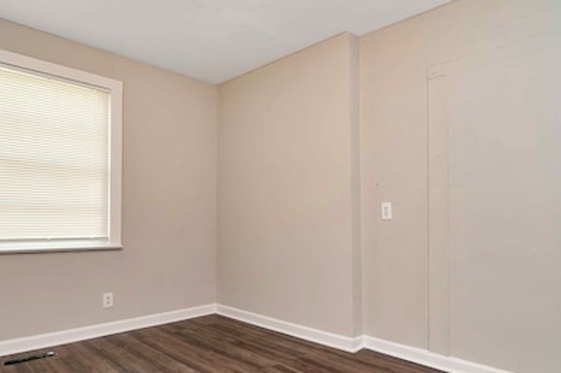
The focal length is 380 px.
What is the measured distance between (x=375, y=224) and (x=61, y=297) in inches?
105

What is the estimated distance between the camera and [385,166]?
297cm

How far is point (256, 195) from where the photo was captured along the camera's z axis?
3.86m

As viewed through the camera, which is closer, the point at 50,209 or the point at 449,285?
the point at 449,285

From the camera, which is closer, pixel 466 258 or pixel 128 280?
pixel 466 258

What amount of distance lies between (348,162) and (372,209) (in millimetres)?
429

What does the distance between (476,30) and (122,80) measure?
2997mm

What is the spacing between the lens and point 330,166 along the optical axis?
3199 mm

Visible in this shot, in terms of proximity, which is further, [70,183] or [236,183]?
[236,183]

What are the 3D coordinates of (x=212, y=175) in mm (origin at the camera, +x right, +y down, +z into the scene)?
(-758, -109, 4336)

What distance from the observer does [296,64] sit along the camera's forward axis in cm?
357

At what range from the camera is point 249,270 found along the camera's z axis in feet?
12.7

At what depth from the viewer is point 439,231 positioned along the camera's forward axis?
2589mm

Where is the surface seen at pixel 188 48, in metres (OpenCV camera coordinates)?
(-0.81, -1.21, 3.55)

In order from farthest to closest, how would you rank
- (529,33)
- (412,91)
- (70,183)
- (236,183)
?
1. (236,183)
2. (70,183)
3. (412,91)
4. (529,33)

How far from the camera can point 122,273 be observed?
3.53 m

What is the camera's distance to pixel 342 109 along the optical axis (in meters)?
3.14

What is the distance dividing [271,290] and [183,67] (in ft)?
7.85

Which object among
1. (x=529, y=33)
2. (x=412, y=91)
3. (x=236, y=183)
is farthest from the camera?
(x=236, y=183)

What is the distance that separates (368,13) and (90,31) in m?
2.22

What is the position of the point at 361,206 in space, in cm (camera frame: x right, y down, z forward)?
(68, 18, 310)

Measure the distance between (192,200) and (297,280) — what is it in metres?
1.51

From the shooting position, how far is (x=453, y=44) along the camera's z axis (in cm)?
264
